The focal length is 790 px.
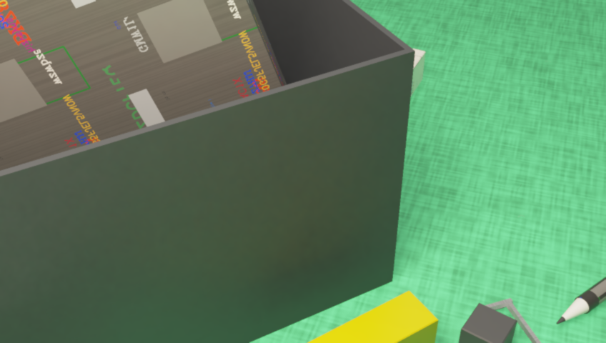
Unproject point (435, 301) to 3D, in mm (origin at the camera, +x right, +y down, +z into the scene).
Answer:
(107, 105, 637)

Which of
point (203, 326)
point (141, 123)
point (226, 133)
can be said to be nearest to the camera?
point (226, 133)

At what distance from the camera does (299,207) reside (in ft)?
1.792

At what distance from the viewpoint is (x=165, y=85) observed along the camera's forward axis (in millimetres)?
498

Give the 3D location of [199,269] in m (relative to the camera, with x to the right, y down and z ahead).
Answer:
(-0.070, 0.066, 0.532)

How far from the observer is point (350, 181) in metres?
0.557

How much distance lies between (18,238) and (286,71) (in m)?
0.324

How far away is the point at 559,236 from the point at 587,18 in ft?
1.386

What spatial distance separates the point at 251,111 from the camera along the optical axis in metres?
0.476

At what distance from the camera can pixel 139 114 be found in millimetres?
510

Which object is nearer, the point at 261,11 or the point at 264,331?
the point at 264,331

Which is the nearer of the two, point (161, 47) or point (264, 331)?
point (161, 47)

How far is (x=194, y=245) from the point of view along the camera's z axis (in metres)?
0.517

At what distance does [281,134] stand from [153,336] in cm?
17.2

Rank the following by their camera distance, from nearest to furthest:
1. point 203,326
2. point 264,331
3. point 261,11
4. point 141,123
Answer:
point 141,123 < point 203,326 < point 264,331 < point 261,11

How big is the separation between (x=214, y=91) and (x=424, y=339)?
0.234 metres

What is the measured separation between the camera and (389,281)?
653 millimetres

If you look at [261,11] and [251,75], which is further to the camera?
[261,11]

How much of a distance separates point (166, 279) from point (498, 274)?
29.0 centimetres

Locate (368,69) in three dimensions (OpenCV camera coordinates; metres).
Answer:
(0.042, -0.065, 0.504)

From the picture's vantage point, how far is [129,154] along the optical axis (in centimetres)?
45.0

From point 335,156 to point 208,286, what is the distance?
4.98 inches

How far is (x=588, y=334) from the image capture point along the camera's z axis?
611 mm
